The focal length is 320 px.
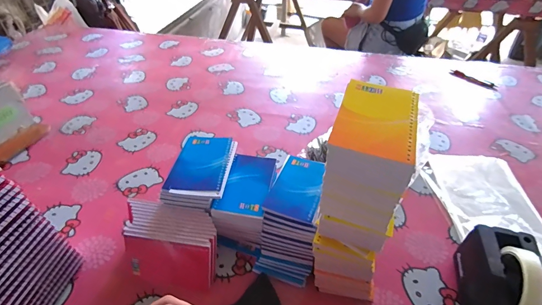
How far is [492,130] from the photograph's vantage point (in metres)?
0.785

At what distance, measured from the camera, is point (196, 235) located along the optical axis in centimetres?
46.4

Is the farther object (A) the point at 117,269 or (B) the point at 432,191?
(B) the point at 432,191

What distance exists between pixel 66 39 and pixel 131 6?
37.22 inches

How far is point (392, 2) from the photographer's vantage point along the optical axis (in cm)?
138.7

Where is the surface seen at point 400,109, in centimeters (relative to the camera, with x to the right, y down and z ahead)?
(14.0, -4.6, 34.2)

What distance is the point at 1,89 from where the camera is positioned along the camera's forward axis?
0.681 metres

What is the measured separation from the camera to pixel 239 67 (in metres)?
1.035

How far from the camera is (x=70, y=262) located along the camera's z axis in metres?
0.481

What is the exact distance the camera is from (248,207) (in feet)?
1.595

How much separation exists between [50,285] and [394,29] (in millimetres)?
1557

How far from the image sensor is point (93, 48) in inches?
44.08

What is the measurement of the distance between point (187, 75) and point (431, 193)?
751 mm

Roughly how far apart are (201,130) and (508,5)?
6.008 ft

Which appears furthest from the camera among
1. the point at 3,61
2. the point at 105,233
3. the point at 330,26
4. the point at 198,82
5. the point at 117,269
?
the point at 330,26

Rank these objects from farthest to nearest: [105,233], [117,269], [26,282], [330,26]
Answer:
[330,26]
[105,233]
[117,269]
[26,282]

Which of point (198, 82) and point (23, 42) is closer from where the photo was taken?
point (198, 82)

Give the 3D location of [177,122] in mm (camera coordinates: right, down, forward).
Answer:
(-239, -77, 800)

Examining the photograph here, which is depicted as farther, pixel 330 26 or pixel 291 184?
pixel 330 26

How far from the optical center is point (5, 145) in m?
0.700

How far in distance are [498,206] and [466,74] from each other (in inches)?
22.22

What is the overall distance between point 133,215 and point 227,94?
0.499 m

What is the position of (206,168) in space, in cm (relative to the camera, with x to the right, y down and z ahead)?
(-10.5, 2.6, 51.4)
